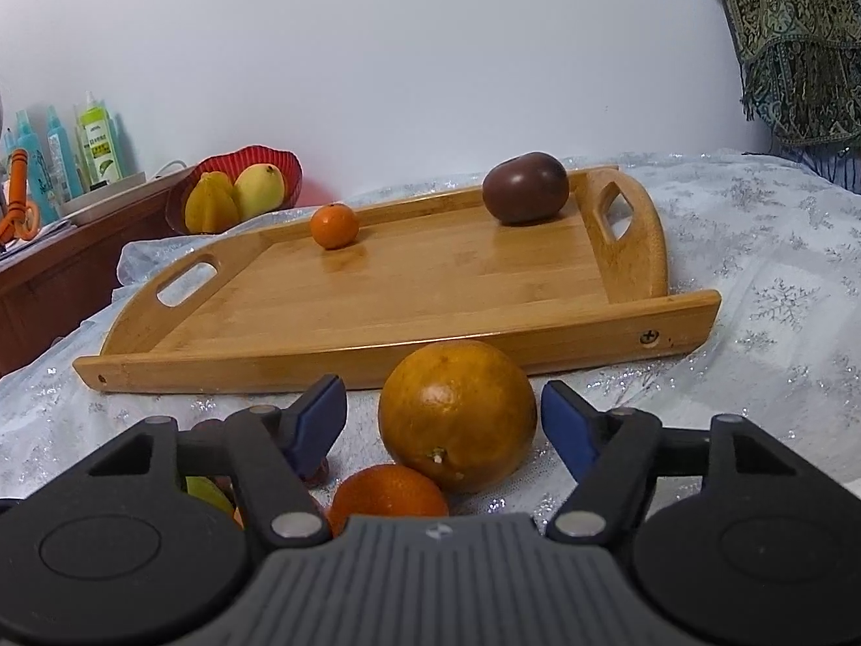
[request] Using the tray at pixel column 564, row 295 as the baseline, is the large orange at pixel column 455, row 407 closer to the camera or farther from it?
[reply] closer
[request] Is the large orange at pixel column 455, row 407 over 7 cm wide?
[reply] No.
[request] Starting from the large orange at pixel column 455, row 407, which way in the image do you go to reach the tray at pixel column 564, row 295: up or down?
[reply] up
[request] Tell me: right or left, which way does the tray at pixel column 564, row 295 have to move to be centred across the width of the photo?
[reply] left
